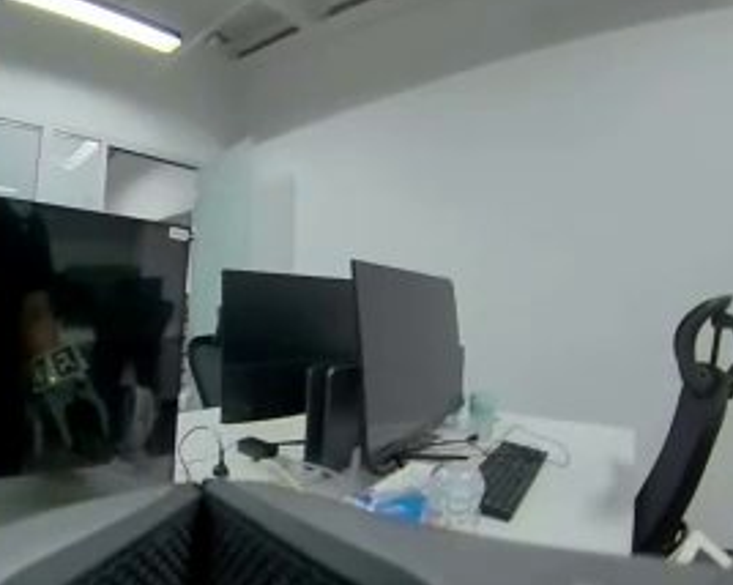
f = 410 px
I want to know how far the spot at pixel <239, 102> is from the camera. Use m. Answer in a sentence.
From where the picture was taken, the spot at pixel <239, 102> is about 3.587 m away.
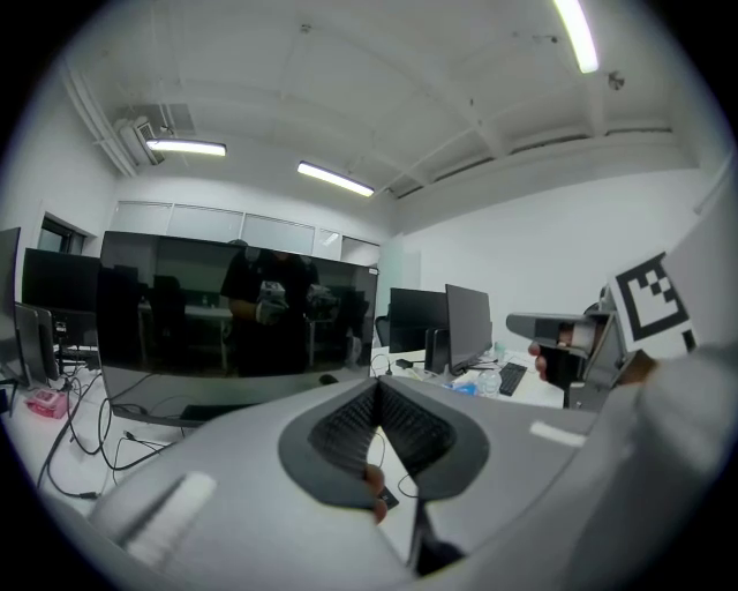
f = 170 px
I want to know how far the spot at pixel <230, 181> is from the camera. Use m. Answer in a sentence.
From where the picture was taken, the spot at pixel <230, 181> is about 1.968 m away.
